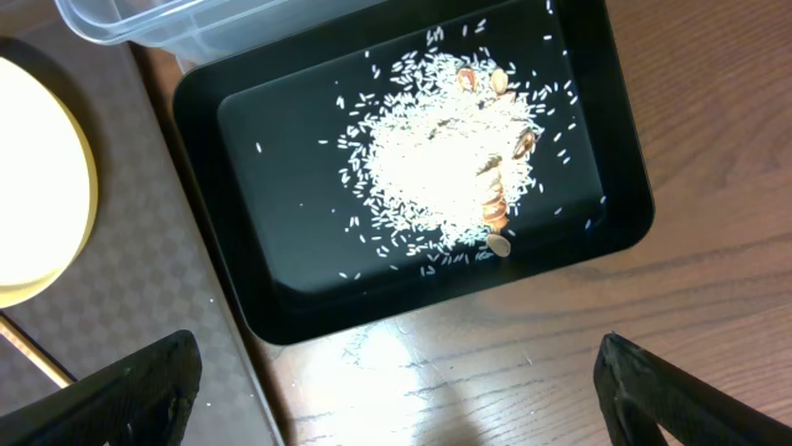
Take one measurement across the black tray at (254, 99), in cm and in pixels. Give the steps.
Actual span ≈ 30.4 cm
Edge pixels: (196, 213), (624, 91)
Span in pixels = √((624 − 196)² + (213 − 91)²) = 445 px
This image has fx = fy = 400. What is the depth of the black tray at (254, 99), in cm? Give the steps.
Depth = focal length × actual span ÷ span in pixels = 400 × 30.4 ÷ 445 = 27.3 cm
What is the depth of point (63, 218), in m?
0.301
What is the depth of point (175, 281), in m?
0.306
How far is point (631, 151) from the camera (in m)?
0.252
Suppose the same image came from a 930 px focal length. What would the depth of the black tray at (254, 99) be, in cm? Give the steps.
Depth = focal length × actual span ÷ span in pixels = 930 × 30.4 ÷ 445 = 63.5 cm
